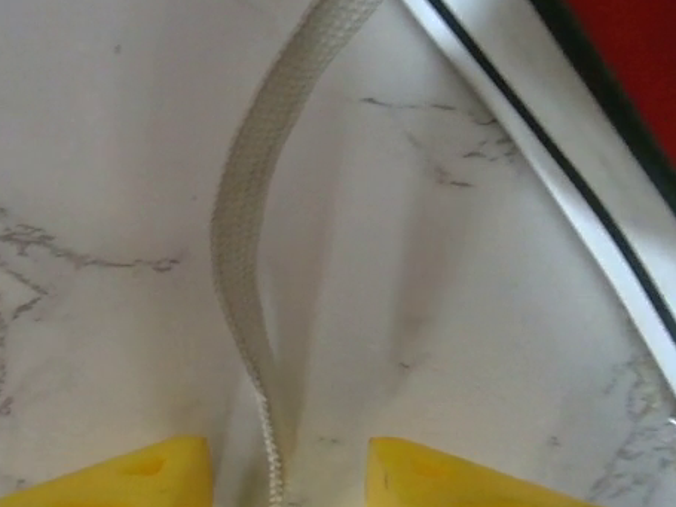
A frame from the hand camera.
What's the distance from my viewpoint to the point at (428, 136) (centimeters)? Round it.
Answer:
Looks like 10 centimeters.
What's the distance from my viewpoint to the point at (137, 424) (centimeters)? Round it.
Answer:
Looks like 9 centimeters.
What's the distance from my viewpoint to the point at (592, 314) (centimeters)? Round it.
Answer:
Looks like 11 centimeters.
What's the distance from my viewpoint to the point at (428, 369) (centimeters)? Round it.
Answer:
Looks like 10 centimeters.
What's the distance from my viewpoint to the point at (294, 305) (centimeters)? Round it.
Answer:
Looks like 10 centimeters.
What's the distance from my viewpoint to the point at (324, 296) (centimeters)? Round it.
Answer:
Looks like 10 centimeters.
